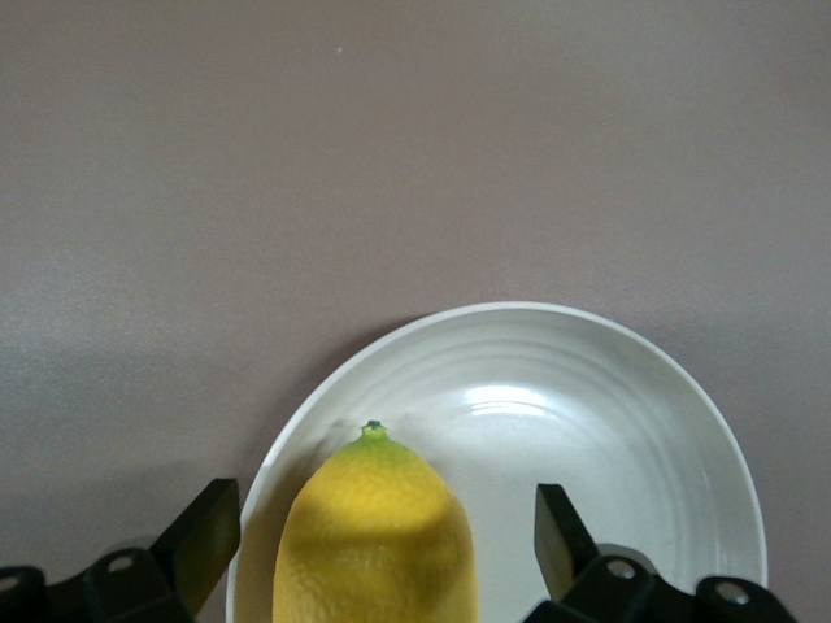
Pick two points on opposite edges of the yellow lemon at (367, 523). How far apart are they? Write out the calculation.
Actual size ≈ 5.4 cm
Edges: (285, 523), (468, 523)
Size in pixels = 468 - 285 = 183 px
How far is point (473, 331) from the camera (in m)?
0.18
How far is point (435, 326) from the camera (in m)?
0.18
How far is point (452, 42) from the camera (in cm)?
21.0
